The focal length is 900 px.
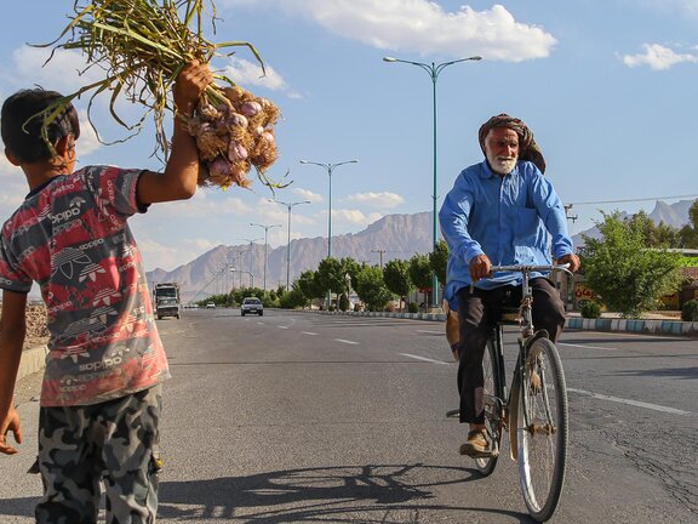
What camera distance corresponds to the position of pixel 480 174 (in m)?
4.86

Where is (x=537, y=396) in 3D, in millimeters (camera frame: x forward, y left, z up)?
(4267, -900, -641)

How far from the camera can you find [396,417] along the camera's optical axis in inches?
296

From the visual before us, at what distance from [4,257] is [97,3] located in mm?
824

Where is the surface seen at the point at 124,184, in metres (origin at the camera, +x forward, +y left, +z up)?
(2.52, 0.63, 0.22)

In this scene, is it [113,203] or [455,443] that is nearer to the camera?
[113,203]

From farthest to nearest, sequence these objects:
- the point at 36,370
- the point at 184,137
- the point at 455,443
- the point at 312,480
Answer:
the point at 36,370 > the point at 455,443 > the point at 312,480 > the point at 184,137

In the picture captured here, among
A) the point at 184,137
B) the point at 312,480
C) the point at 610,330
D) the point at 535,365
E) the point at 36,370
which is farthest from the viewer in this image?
the point at 610,330

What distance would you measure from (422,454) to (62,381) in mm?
3636

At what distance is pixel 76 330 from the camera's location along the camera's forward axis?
256cm

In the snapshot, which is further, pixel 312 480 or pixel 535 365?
pixel 312 480

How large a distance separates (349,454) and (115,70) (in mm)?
3676

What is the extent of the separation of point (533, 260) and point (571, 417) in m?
2.92

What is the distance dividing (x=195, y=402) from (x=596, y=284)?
3115 centimetres

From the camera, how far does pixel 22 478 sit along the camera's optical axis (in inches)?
210

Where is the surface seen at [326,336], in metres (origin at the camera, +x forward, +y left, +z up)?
(23.69, 0.60, -1.98)

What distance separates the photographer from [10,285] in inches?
106

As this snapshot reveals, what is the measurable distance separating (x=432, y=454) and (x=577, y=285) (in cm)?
5773

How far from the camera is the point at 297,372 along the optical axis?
12413 millimetres

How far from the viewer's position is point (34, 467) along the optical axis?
2.71m

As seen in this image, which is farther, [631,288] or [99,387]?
[631,288]

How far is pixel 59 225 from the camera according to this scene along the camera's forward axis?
2.59m

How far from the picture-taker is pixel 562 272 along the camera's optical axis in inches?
180
